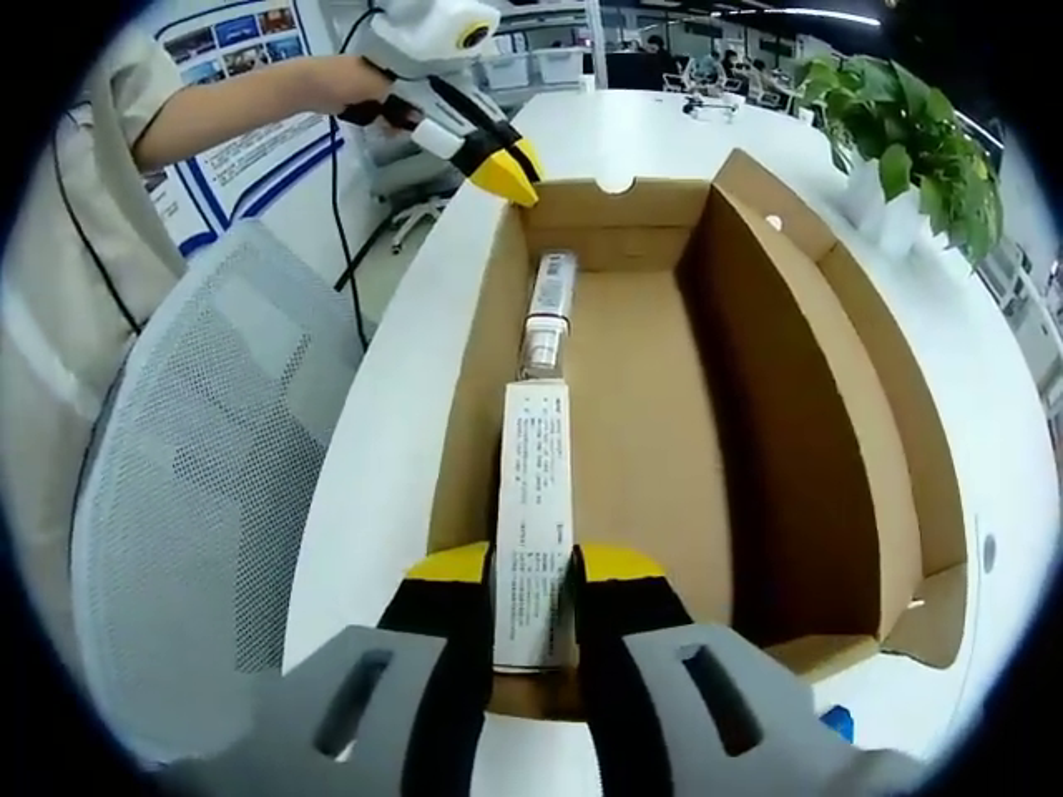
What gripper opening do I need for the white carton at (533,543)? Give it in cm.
2.6 centimetres.
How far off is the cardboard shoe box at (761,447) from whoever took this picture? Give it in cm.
16.0 centimetres.
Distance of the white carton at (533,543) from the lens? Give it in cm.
11.4 centimetres.
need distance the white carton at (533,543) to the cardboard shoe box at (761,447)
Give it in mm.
134 millimetres.
